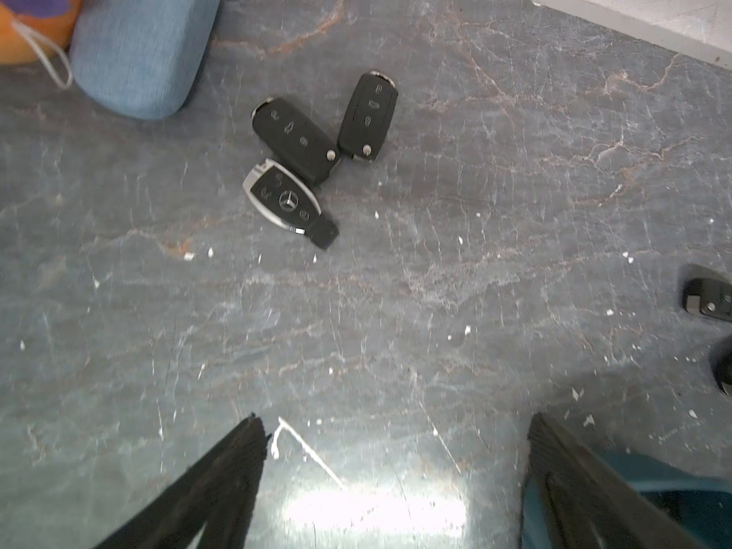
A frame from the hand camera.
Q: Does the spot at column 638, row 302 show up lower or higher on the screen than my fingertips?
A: Higher
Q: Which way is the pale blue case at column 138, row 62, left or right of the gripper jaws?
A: left
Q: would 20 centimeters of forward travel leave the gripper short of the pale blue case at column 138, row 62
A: Nope
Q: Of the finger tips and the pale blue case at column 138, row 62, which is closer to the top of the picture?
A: The pale blue case at column 138, row 62
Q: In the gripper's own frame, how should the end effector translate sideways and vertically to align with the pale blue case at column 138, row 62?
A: Left 16.3 centimeters; up 10.6 centimeters
